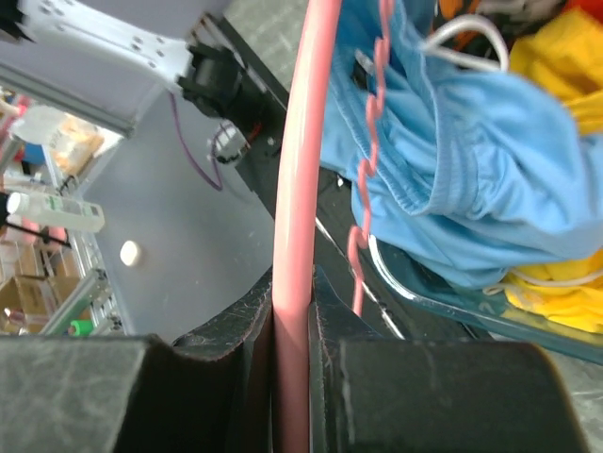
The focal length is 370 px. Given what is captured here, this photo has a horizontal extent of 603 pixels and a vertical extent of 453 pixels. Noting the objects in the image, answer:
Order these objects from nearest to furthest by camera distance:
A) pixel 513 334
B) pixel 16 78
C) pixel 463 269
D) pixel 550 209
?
pixel 550 209 → pixel 513 334 → pixel 463 269 → pixel 16 78

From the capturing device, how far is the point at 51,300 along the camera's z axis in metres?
1.379

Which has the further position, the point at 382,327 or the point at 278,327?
the point at 382,327

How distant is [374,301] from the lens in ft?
1.492

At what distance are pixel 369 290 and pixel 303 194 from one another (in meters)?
0.374

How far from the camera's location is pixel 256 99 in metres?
0.587

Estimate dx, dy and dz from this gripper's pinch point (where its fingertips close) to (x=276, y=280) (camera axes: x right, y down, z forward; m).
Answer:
(-0.004, -0.003, -0.045)

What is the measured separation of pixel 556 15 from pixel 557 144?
0.472 ft

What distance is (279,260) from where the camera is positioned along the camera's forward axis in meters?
0.104

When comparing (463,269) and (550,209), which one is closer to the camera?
(550,209)

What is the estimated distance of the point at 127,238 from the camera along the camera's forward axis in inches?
29.52

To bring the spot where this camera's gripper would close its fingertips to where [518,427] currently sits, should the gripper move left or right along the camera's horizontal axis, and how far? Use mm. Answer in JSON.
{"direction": "right", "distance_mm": 22}

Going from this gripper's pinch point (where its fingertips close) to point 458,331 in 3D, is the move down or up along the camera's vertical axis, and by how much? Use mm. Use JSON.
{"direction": "down", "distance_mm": 98}

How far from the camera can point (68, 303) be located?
2.505ft

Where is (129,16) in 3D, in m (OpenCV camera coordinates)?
(-0.335, -0.388, 0.684)

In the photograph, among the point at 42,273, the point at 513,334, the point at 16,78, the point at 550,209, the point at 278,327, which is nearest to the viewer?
the point at 278,327

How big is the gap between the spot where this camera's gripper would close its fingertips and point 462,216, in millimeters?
217

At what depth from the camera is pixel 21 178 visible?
99.66 inches

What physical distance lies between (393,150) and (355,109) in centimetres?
5.6

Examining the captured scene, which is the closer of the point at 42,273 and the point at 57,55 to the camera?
the point at 57,55

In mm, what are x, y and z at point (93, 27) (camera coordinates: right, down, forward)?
(-269, -245, 457)

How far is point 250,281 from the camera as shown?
564 mm

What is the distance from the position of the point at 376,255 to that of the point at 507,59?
0.701 feet

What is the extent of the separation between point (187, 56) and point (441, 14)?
1.091ft

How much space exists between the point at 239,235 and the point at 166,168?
250 millimetres

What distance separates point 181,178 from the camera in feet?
2.274

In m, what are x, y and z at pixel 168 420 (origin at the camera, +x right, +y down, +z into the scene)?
(-0.012, 0.017, 0.032)
